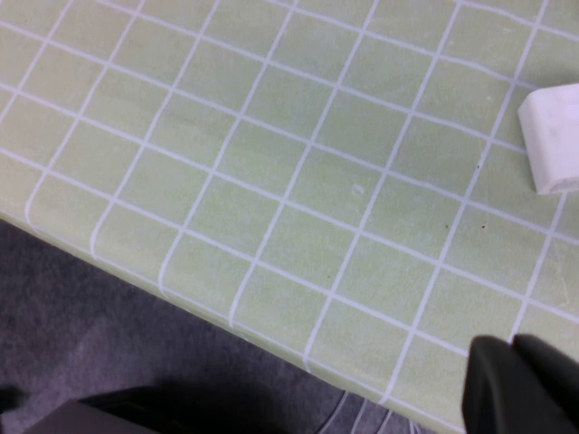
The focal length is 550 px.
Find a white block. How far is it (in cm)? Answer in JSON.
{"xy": [549, 110], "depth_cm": 31.3}
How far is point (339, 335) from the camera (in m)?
0.327
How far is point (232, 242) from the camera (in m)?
0.347
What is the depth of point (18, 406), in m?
1.134
